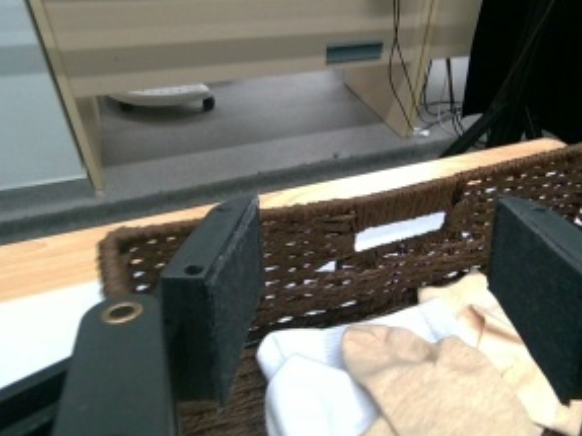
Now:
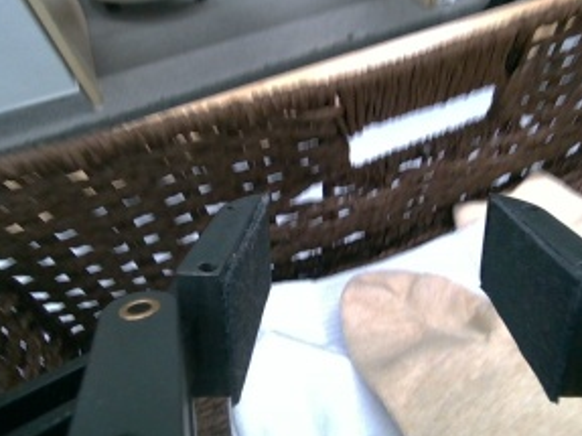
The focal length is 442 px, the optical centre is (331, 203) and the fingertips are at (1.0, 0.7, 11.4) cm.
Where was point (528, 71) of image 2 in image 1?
[465, 205]
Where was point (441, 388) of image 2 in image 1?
[405, 385]
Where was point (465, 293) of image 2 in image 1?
[422, 340]
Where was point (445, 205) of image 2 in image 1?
[412, 287]
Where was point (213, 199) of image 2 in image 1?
[271, 263]
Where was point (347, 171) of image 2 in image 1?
[352, 254]
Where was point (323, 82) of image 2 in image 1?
[346, 199]
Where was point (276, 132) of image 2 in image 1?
[315, 226]
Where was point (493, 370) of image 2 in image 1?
[436, 379]
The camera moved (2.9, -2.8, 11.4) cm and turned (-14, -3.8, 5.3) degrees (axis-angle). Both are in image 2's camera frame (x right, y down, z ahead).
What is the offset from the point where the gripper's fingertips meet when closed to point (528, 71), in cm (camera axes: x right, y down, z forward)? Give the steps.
Same point in image 1: (465, 205)
Lens distortion: small
Corrected for the turn = (465, 205) rotated by (14, 3.8, -5.3) degrees = (497, 79)
Shift in x = 497 - 528 = -31 px
Pixels from centre = 497 - 331 = 166 px
Depth = (focal length * move right - pixels from centre * move ahead) / shift = (442 * 2.9 - 166 * 11.4) / (-31) = (1281.8 - 1892.4) / (-31) = -610.6 / (-31) = 19.7 cm
Right of the camera = (x - centre x) * depth / focal length = (528 - 331) * 19.7 / 442 = 8.8 cm
Down from the camera = (y - centre y) * depth / focal length = (71 - 203) * 19.7 / 442 = -5.9 cm
From the fingertips = (right, down, depth) - fingertips = (8.8, -5.9, 19.7) - (1.0, 0.7, 11.4) = (7.8, -6.6, 8.3) cm
Would the fingertips close on that exact spot? no
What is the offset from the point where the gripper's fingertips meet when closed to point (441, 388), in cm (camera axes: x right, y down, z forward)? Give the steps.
Same point in image 1: (405, 385)
Lens distortion: small
Corrected for the turn = (405, 385) rotated by (14, 3.8, -5.3) degrees = (441, 261)
Shift in y = 261 - 388 = -127 px
Pixels from centre = 261 - 203 = 58 px
Depth = (focal length * move down - pixels from centre * move ahead) / shift = (442 * (-2.8) - 58 * 11.4) / (-127) = (-1237.6 - 661.2) / (-127) = -1898.8 / (-127) = 15.0 cm
Right of the camera = (x - centre x) * depth / focal length = (441 - 331) * 15.0 / 442 = 3.7 cm
Down from the camera = (y - centre y) * depth / focal length = (388 - 203) * 15.0 / 442 = 6.3 cm
From the fingertips = (right, down, depth) - fingertips = (3.7, 6.3, 15.0) - (1.0, 0.7, 11.4) = (2.7, 5.6, 3.6) cm
Would the fingertips close on that exact spot? no
